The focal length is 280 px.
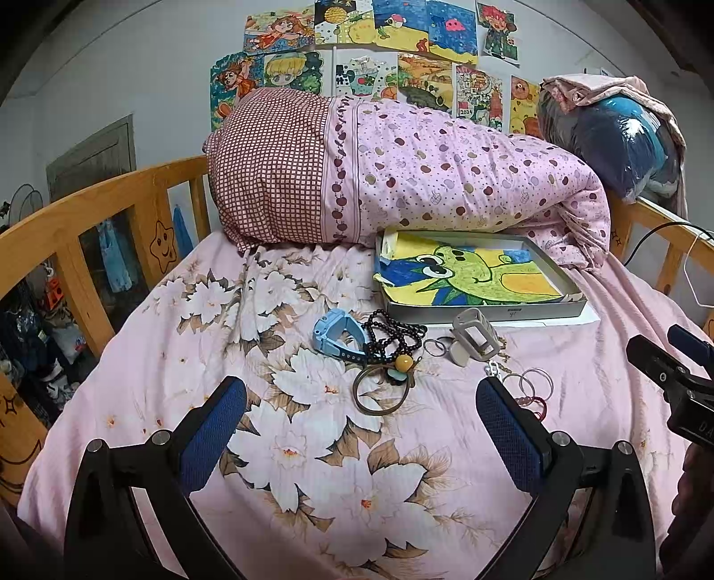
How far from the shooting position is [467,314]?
29.8cm

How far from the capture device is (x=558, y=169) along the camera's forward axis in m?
0.406

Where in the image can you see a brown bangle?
[381, 393]

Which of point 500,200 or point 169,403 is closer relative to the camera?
point 169,403

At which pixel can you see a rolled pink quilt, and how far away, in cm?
(401, 178), 44.2 cm

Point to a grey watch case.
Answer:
(474, 335)

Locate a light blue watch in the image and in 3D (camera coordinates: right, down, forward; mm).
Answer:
[335, 335], at (-27, 41, 323)

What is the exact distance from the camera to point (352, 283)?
44.5cm

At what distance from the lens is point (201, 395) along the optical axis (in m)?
0.233

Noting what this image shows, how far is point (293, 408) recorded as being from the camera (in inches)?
9.31

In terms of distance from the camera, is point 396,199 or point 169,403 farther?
point 396,199

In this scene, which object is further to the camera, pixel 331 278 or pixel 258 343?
pixel 331 278

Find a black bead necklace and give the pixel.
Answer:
(392, 339)

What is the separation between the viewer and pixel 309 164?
1.477 ft

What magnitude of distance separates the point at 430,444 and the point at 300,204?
0.429 meters

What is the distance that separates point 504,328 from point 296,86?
1147 millimetres

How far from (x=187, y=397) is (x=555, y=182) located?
0.696 m

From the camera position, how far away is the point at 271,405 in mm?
238

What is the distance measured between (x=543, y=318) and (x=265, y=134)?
60.4cm

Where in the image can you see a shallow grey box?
[491, 312]

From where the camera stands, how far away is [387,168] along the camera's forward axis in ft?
1.479

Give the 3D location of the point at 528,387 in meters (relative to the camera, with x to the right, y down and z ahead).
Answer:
(0.191, 0.097, 0.255)

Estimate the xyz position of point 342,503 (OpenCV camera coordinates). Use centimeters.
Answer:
(-1.2, 15.1, 16.3)
